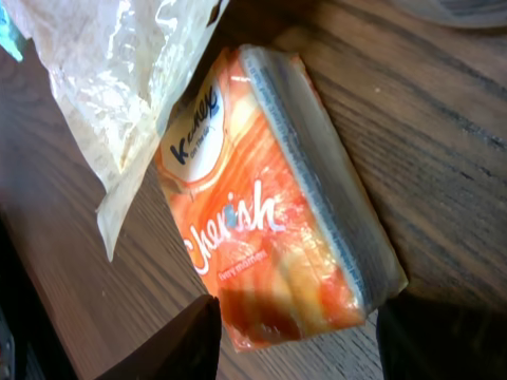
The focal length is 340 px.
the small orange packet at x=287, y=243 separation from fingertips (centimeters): 2.5
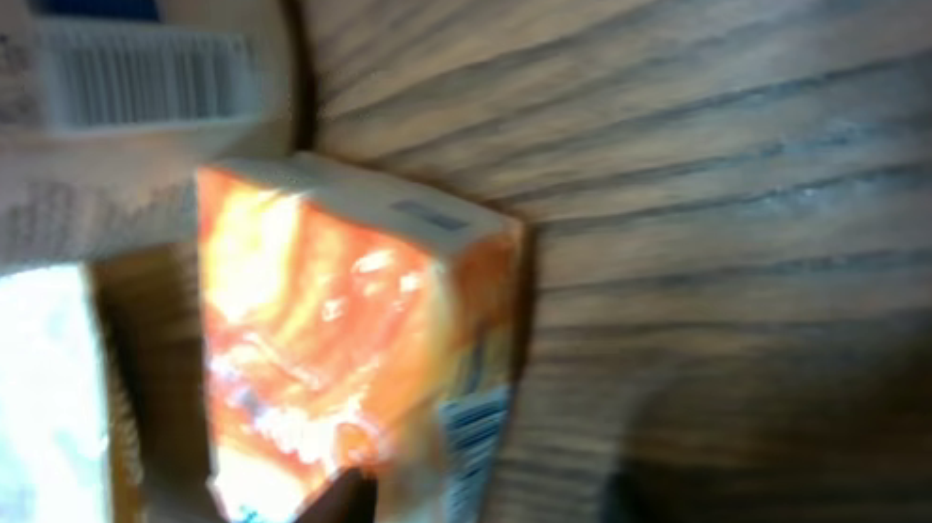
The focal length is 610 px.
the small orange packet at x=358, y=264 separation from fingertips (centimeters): 4.3
